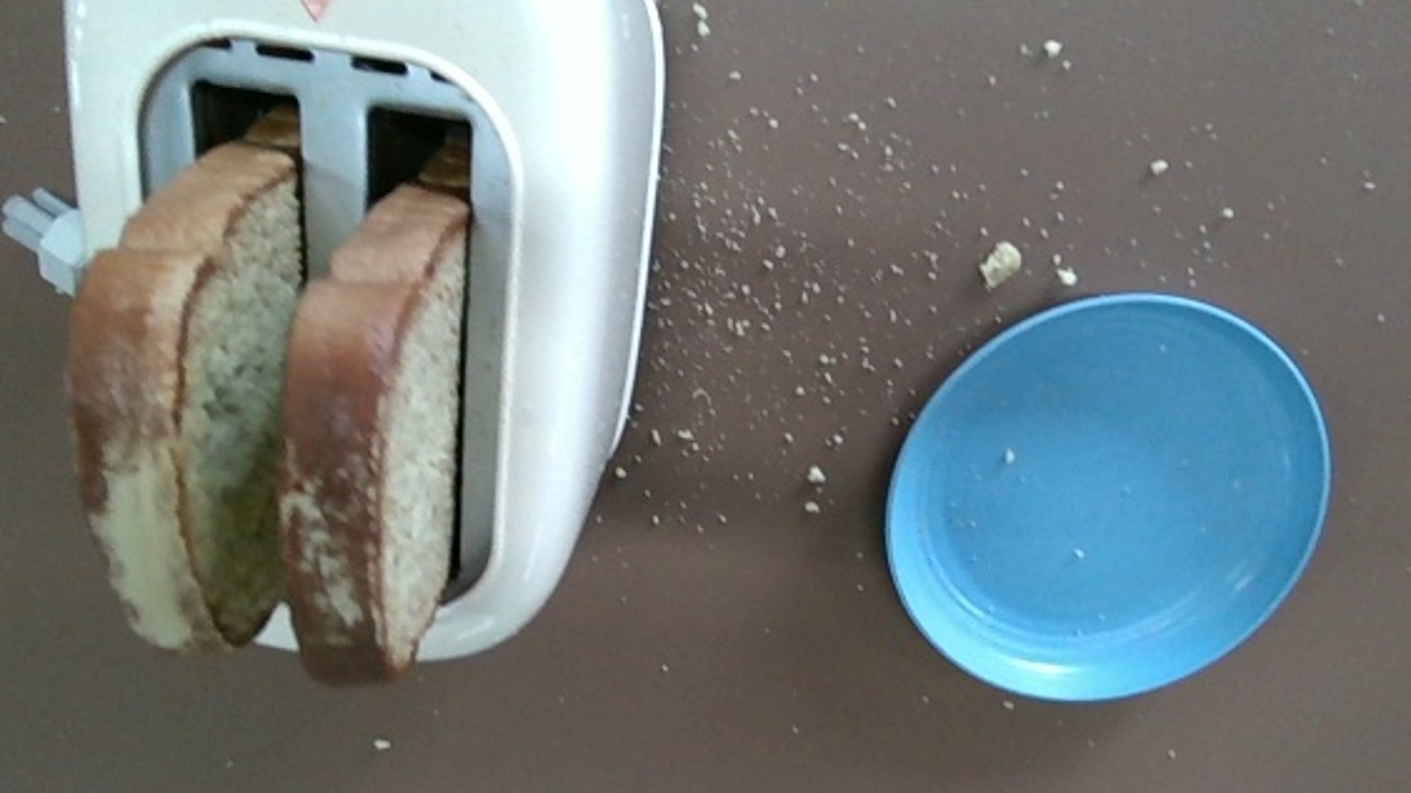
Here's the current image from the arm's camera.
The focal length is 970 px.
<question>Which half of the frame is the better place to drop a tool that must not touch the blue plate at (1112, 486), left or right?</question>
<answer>left</answer>
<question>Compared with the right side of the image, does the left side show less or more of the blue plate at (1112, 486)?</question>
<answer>less</answer>
